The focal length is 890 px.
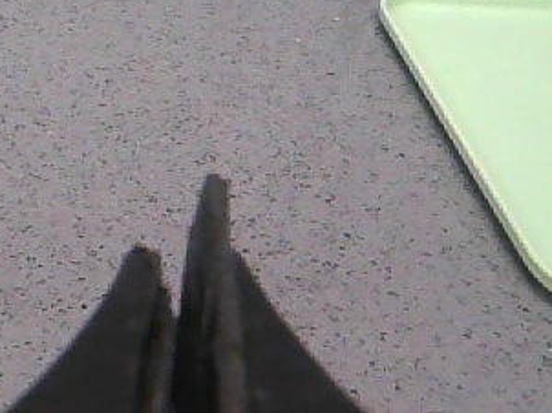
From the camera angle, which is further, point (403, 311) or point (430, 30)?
point (430, 30)

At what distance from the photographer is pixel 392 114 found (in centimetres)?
48.0

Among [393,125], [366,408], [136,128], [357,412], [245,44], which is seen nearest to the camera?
[357,412]

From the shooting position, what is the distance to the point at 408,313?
37.3 cm

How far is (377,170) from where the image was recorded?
0.44 m

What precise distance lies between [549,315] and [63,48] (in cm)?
27.2

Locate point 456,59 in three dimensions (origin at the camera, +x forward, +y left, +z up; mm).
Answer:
(530, -105, 86)

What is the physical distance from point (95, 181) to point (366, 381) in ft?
0.47

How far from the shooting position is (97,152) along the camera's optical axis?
1.347ft

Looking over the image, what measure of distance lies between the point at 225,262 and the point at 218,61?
388 millimetres

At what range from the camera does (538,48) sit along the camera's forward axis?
21.95 inches

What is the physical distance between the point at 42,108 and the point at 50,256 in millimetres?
101

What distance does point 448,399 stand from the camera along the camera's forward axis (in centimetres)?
34.5

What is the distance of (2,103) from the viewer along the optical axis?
42.5 cm

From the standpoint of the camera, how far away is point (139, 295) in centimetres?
10.8

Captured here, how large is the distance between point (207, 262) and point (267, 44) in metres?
0.41

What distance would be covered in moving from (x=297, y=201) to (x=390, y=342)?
83 millimetres

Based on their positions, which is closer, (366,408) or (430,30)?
(366,408)

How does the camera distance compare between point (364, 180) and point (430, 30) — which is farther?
point (430, 30)

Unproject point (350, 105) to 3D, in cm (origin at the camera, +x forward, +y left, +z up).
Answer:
(47.9, -3.9, 5.4)

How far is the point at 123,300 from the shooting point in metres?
0.11

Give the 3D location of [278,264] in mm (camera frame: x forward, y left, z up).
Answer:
(380, -1, -24)

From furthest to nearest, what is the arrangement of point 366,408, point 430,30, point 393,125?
1. point 430,30
2. point 393,125
3. point 366,408
